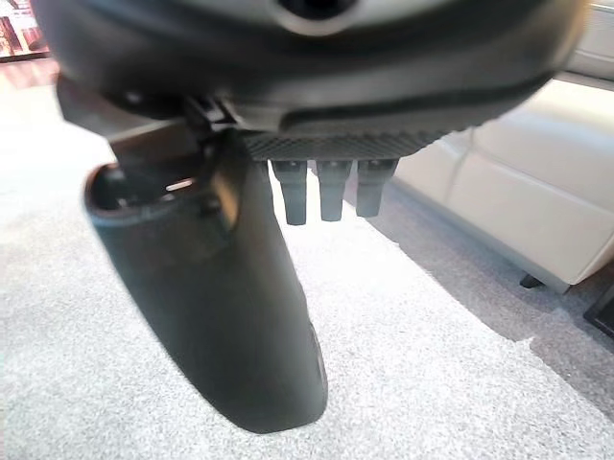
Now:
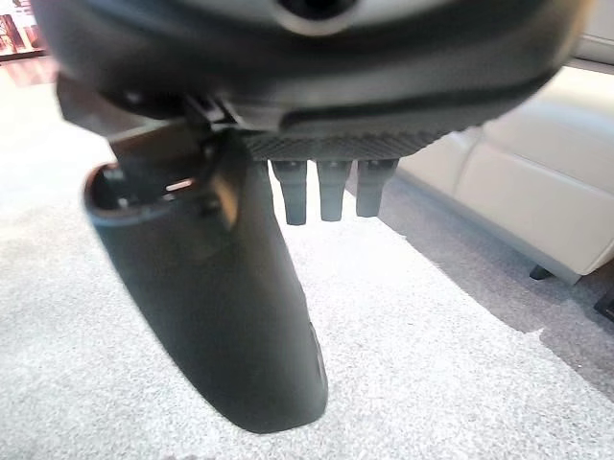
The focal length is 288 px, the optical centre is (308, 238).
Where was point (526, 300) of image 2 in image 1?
[516, 308]
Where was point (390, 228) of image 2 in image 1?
[383, 235]
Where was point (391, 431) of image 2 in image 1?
[382, 440]
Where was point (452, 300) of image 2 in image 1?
[443, 308]
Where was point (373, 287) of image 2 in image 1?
[366, 294]
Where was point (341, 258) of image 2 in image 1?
[334, 265]
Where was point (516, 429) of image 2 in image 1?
[505, 439]
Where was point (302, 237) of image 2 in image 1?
[296, 243]
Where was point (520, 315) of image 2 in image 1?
[510, 324]
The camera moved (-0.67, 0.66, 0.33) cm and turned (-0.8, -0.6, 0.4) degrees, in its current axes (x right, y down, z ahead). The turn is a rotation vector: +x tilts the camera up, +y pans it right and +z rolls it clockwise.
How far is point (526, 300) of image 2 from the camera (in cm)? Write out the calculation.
In image 1: (516, 308)
Lens distortion: small
Without the rotation = (516, 308) rotated by (0.8, 0.6, -0.4) degrees = (520, 303)
Parallax in x = 520 - 526 = -6 px, too small to triangulate
Estimated depth ≈ 53.7 cm
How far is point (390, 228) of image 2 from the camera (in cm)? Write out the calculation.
In image 1: (383, 235)
Lens distortion: small
Without the rotation = (383, 235) rotated by (0.8, 0.6, -0.4) degrees = (386, 230)
Parallax in x = 386 - 390 = -4 px, too small to triangulate
Estimated depth ≈ 72.6 cm
